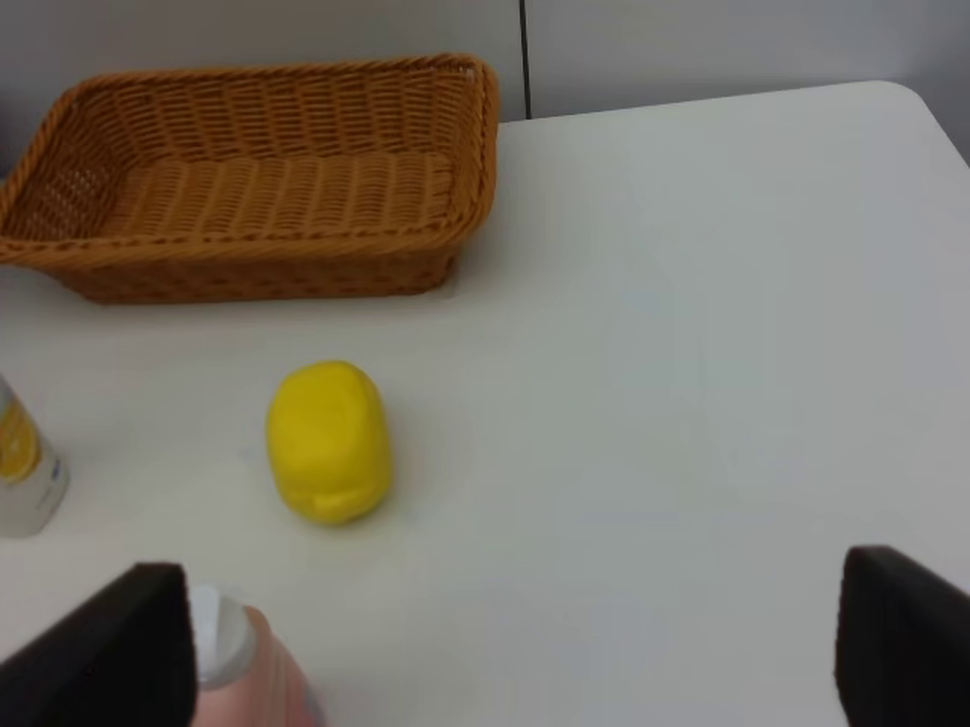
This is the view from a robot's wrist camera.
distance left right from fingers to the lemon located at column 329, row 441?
65 mm to the left
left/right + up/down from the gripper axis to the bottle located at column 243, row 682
77 mm to the left, then 135 mm down
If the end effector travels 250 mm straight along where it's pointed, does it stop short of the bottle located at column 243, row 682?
no
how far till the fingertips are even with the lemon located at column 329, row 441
around 268 mm
